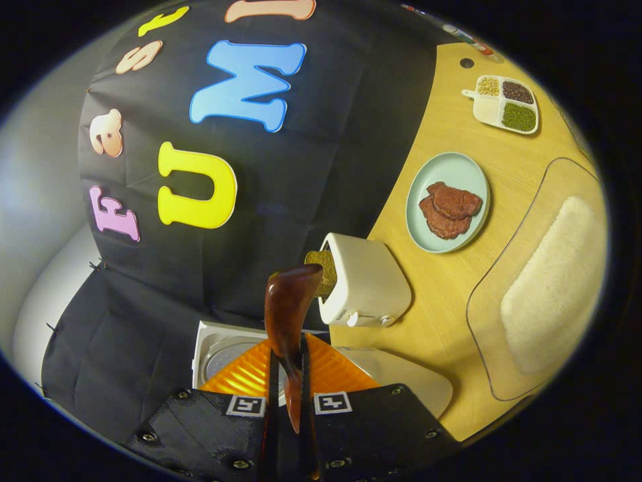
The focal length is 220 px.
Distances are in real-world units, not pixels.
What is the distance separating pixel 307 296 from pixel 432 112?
1.909 feet

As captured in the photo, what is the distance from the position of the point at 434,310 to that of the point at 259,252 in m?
0.590

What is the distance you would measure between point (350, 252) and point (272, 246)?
14.12 inches

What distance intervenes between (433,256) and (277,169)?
0.462 meters

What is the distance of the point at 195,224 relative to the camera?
64.9 cm

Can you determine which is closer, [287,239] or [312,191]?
[312,191]

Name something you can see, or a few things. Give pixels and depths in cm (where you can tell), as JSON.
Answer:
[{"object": "white holder", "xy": [368, 290], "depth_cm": 35.1}, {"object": "pale plate", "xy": [426, 221], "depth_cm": 38.8}, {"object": "spoon", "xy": [287, 308], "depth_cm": 9.7}, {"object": "bottle", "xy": [467, 39]}]

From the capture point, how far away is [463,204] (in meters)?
0.295

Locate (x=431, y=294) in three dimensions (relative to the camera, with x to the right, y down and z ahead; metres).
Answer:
(0.213, 0.110, 0.354)

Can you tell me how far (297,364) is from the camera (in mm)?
109

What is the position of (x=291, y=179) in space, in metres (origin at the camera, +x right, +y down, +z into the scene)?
(-0.078, -0.199, 0.580)

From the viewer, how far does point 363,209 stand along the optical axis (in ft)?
2.115

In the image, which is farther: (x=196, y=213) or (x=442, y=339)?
(x=196, y=213)

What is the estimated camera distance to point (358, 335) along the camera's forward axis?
1.777 feet

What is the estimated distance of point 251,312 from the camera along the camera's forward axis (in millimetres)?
901

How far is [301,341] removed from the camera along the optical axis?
0.406 ft

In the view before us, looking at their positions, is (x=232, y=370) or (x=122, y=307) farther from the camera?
(x=122, y=307)

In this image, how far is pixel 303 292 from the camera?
98 millimetres
